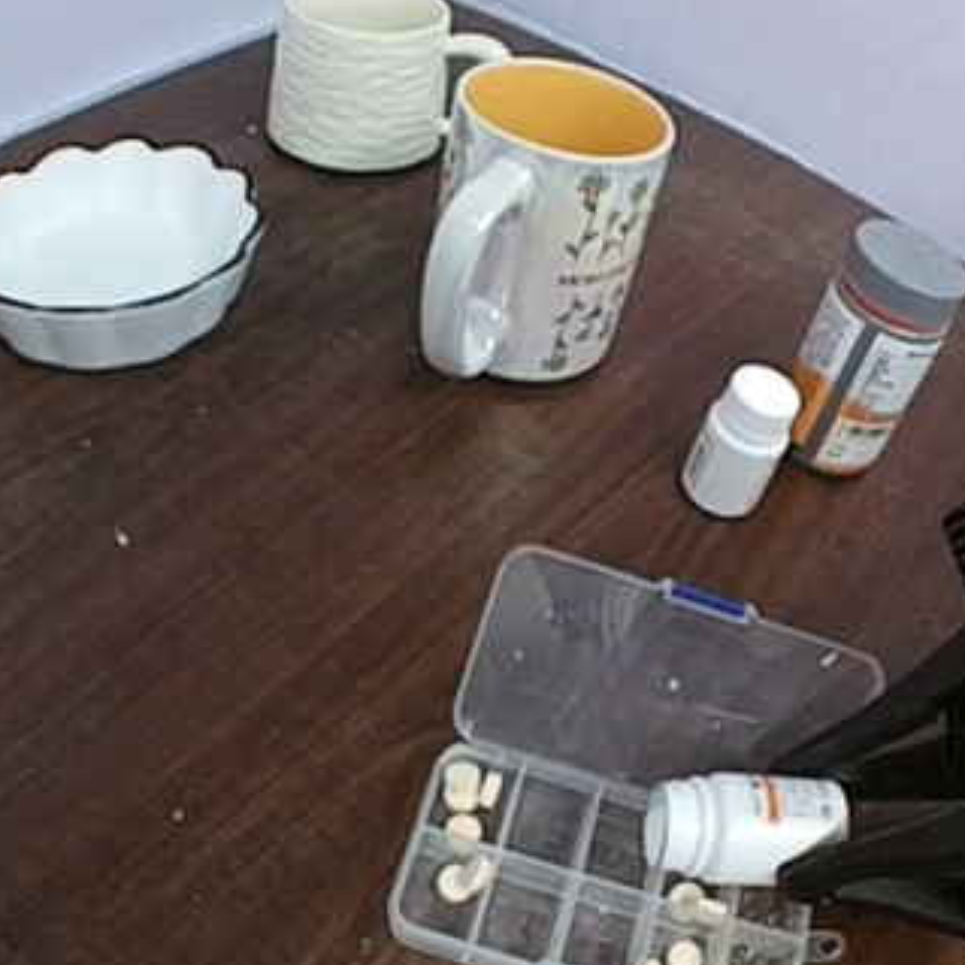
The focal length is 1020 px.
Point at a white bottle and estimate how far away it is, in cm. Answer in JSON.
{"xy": [745, 434], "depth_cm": 37.3}
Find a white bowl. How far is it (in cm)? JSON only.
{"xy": [98, 258], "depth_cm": 44.3}
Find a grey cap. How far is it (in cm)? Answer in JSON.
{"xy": [899, 267], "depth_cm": 35.1}
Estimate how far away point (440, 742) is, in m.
0.336
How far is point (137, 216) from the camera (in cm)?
45.4
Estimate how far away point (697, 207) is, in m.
0.549
